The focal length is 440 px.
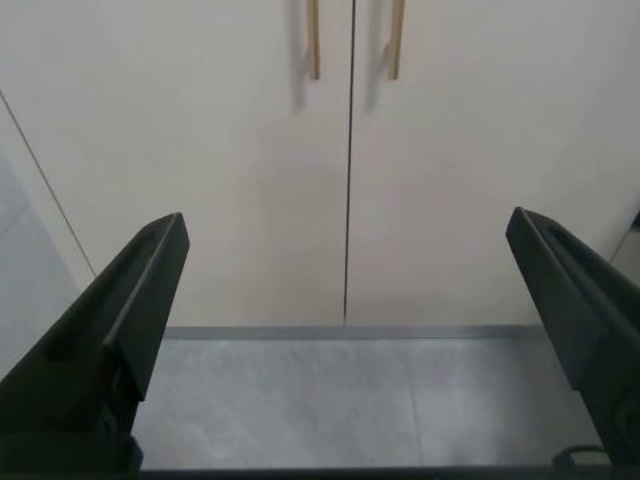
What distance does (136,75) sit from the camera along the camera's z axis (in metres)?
0.45

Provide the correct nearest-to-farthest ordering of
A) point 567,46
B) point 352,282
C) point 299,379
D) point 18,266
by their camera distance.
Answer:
point 567,46 → point 18,266 → point 352,282 → point 299,379

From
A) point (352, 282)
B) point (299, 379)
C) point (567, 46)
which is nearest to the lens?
point (567, 46)

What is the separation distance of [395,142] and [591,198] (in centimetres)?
28.5

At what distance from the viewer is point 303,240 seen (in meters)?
0.62

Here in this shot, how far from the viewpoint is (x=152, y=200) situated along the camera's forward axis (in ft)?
1.86

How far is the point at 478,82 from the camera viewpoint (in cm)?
46.2

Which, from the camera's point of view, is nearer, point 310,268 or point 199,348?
point 310,268

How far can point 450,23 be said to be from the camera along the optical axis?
42.0 centimetres

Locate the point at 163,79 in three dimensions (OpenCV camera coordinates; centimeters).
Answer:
(-16.7, -17.1, 45.5)

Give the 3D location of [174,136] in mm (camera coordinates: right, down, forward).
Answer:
(-171, -121, 502)

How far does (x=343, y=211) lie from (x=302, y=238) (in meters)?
0.07

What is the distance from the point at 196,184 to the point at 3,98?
225 mm

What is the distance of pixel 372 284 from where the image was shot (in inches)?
27.18

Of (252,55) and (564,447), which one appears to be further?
(564,447)

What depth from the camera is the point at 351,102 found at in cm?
47.8

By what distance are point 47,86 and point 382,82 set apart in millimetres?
360

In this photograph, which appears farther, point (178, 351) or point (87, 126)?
point (178, 351)

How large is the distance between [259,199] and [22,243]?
31.9 cm

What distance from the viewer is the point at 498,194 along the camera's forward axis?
22.28 inches

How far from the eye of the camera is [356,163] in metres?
0.53

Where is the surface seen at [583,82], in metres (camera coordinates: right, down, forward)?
(0.282, -0.170, 0.463)

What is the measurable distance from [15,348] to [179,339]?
335 mm
